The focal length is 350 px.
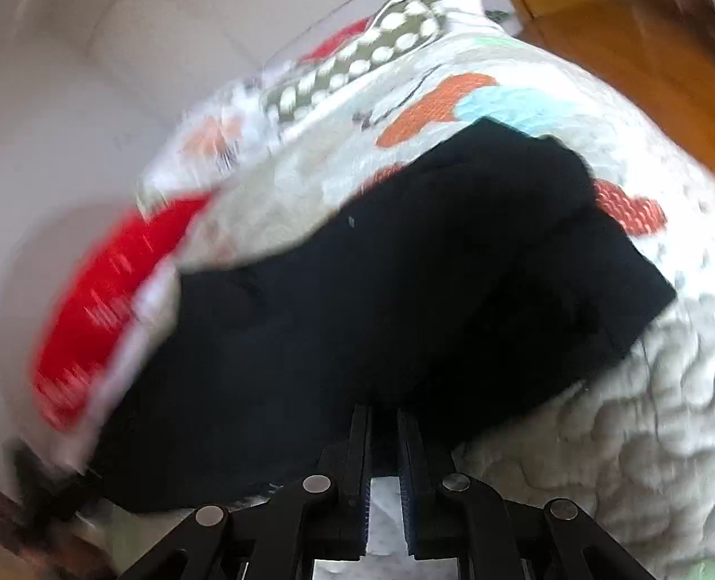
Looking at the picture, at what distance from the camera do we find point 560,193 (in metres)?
0.112

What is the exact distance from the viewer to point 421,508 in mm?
64

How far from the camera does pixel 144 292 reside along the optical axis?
0.808 meters

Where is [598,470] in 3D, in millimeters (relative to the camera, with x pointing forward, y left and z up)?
(71, -69, -50)

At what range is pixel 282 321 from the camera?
0.208 metres

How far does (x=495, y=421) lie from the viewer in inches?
3.98

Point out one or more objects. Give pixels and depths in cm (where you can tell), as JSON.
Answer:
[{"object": "quilt", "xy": [654, 434], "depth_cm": 6.6}, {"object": "wooden floor", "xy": [682, 69]}, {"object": "pants", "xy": [374, 277]}]

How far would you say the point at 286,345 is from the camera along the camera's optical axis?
0.624 ft

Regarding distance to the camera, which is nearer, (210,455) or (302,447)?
(302,447)

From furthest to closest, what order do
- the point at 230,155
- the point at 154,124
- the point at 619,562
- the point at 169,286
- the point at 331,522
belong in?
the point at 154,124 > the point at 230,155 > the point at 169,286 > the point at 331,522 > the point at 619,562

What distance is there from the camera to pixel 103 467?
287 mm

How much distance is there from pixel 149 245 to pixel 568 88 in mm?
919

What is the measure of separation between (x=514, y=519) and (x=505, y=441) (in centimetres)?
3.9

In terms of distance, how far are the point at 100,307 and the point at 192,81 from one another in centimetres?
191.7

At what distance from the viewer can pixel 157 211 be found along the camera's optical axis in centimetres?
78.6

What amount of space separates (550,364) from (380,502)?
0.077 m

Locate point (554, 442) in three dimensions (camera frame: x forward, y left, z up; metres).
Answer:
(0.086, -0.060, -0.046)

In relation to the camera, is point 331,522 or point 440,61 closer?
point 331,522
